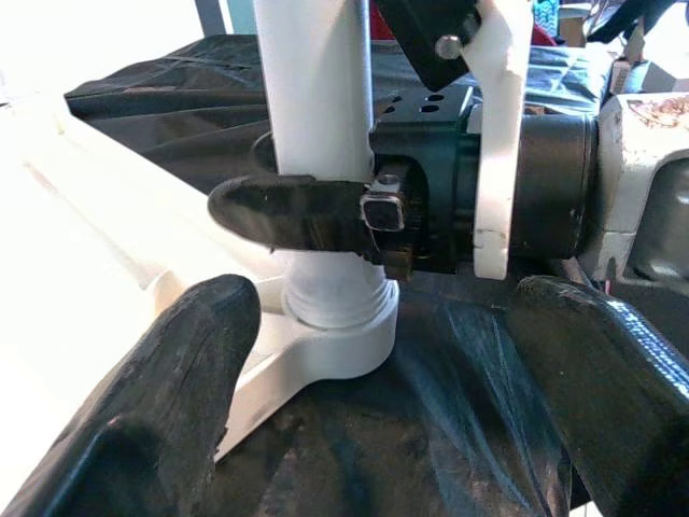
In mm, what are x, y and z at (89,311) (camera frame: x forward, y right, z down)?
(223, -135, 27)

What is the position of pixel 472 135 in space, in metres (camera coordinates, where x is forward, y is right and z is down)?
(0.127, 0.035, -0.036)

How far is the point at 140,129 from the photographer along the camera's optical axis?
43.8 cm

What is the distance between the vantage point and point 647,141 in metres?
0.11

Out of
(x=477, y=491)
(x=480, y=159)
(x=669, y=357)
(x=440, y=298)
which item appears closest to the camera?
(x=669, y=357)

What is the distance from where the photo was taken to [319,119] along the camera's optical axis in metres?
0.14

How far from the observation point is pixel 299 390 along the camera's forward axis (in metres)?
0.20

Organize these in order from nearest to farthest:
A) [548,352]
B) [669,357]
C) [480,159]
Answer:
[669,357] < [548,352] < [480,159]

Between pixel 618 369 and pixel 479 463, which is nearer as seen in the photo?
pixel 618 369

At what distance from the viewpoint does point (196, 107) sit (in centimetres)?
47.2

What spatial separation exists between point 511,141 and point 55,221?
0.30 meters

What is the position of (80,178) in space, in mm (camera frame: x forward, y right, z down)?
(339, -213, -64)

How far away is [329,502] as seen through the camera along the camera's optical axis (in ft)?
0.53

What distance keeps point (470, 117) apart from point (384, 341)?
0.10 meters

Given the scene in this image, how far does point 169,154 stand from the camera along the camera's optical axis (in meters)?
0.39

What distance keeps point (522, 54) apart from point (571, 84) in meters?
0.47

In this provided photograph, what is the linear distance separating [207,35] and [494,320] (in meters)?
0.81

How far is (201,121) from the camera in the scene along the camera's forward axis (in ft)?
1.42

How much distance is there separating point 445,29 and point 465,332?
6.00 inches

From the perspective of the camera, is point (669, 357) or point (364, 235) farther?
point (364, 235)

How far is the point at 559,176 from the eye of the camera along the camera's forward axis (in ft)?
0.41

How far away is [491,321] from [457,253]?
3.85 inches

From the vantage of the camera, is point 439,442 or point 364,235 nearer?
point 364,235
